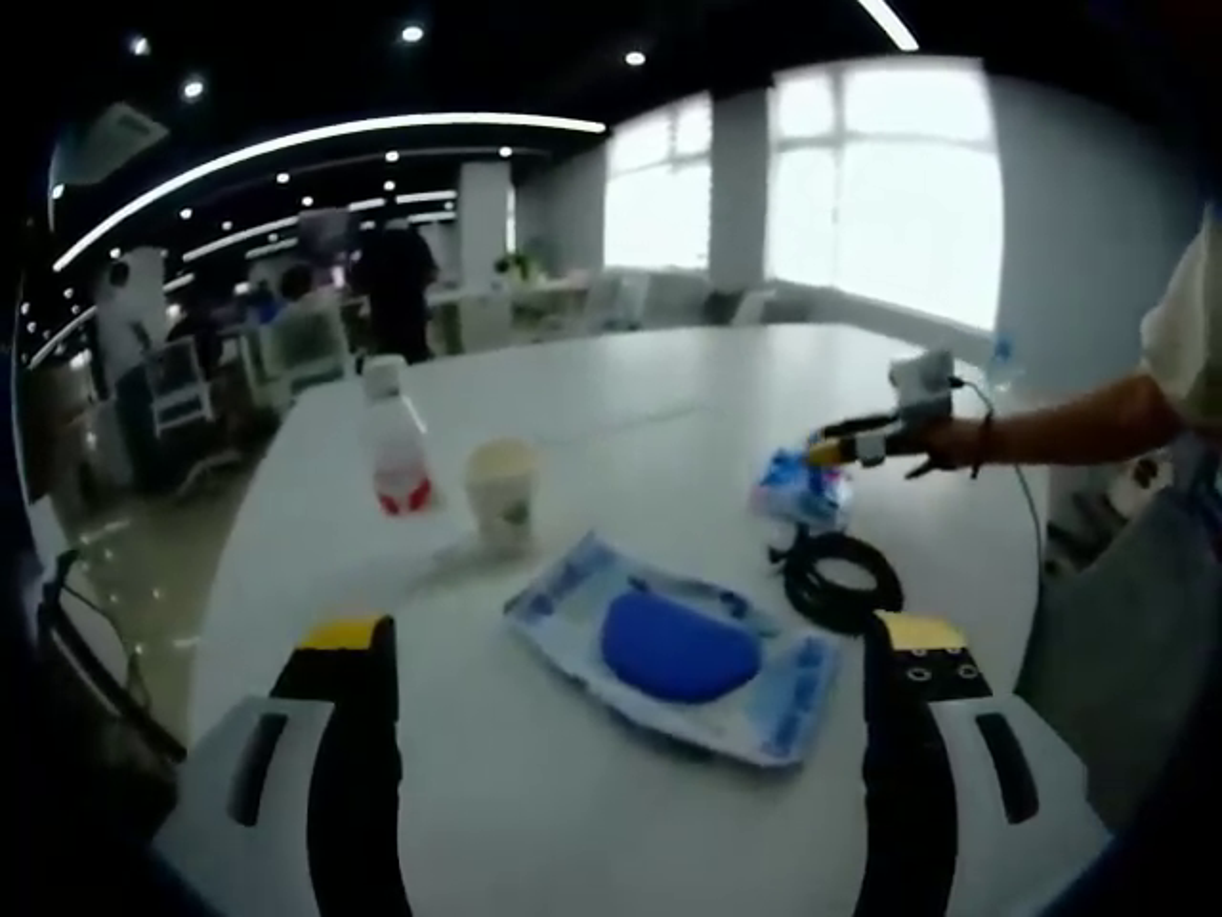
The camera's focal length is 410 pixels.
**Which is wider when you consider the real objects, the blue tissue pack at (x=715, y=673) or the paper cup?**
The blue tissue pack.

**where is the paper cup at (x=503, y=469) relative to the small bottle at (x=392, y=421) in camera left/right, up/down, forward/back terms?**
6.4 centimeters right, 3.5 centimeters down, 6.6 centimeters forward.

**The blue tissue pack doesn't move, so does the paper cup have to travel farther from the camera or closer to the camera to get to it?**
Closer.

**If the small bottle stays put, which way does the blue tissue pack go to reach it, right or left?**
Left.

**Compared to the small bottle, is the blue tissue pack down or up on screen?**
Down.

